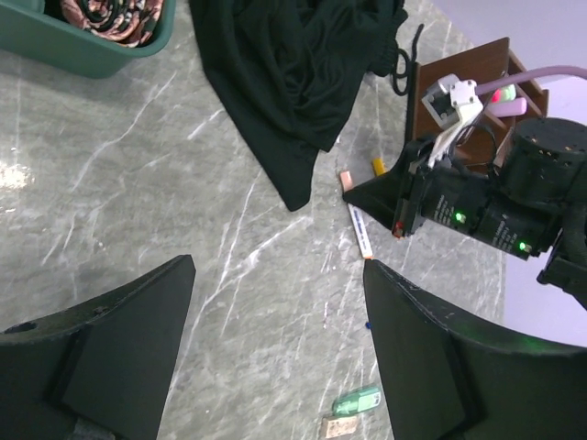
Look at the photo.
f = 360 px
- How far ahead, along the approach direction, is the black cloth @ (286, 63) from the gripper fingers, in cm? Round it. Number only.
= 26
